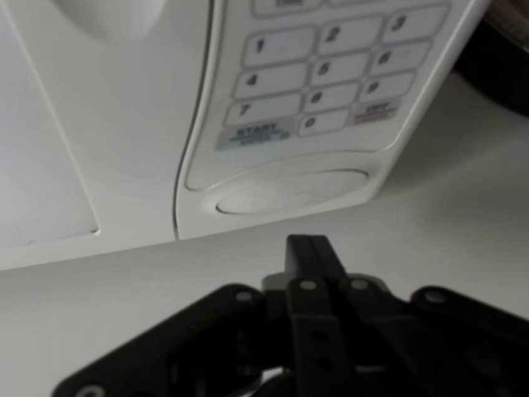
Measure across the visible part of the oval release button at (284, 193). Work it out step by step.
Physical span ≈ 6.3 cm
Endpoints: (217, 207), (367, 177)
Span in pixels = √((367 − 217)² + (207 − 177)²) = 153 px
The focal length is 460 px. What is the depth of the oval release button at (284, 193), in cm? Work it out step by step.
Distance = focal length × physical span ÷ span in pixels = 460 × 6.3 ÷ 153 = 18.9 cm
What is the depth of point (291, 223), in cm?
23.6
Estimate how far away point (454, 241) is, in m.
0.232
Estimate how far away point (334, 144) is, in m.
0.166
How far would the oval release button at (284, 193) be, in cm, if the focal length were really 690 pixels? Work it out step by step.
Distance = focal length × physical span ÷ span in pixels = 690 × 6.3 ÷ 153 = 28.4 cm
